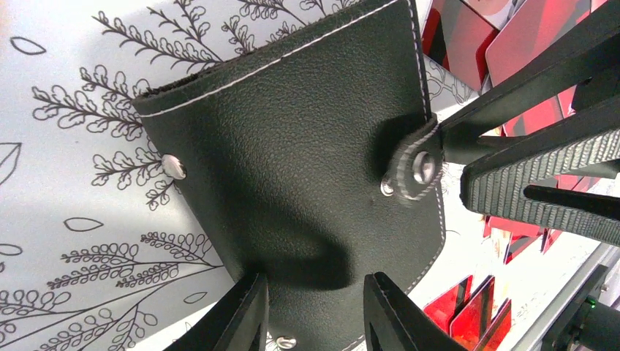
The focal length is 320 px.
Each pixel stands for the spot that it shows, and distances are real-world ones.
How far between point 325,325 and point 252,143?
0.07 m

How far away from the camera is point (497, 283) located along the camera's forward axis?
235mm

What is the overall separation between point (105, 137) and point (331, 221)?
0.202 feet

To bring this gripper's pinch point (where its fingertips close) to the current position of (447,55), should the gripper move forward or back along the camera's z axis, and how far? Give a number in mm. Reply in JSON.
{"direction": "forward", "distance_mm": 35}

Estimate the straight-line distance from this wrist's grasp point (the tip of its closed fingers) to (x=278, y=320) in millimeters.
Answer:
18

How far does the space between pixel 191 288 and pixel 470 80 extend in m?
0.14

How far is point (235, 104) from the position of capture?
0.234 feet

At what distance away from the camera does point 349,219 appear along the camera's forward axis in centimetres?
9.9

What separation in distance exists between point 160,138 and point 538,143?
95 millimetres

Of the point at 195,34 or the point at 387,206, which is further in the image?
the point at 387,206

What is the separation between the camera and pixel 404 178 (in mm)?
99

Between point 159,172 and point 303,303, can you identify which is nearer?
point 159,172

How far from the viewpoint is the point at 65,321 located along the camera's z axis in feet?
0.24

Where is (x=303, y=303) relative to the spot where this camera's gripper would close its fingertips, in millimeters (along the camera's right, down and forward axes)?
(-4, 6, 5)

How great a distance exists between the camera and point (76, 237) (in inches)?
2.77

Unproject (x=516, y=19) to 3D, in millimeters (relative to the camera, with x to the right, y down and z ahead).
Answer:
(99, -75, 151)

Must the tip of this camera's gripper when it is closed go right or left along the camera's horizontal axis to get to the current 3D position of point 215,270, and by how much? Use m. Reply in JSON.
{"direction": "left", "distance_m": 0.030}

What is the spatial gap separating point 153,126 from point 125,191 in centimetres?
1.8

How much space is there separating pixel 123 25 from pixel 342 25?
5.0cm

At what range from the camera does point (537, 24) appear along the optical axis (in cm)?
16.3

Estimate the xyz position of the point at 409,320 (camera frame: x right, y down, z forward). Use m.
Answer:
(0.020, 0.029, 0.063)

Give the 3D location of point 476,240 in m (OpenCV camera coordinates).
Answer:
(0.103, 0.041, 0.196)

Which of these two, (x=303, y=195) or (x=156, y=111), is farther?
(x=303, y=195)

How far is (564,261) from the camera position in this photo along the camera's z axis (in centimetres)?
34.9

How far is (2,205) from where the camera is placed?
0.06 metres
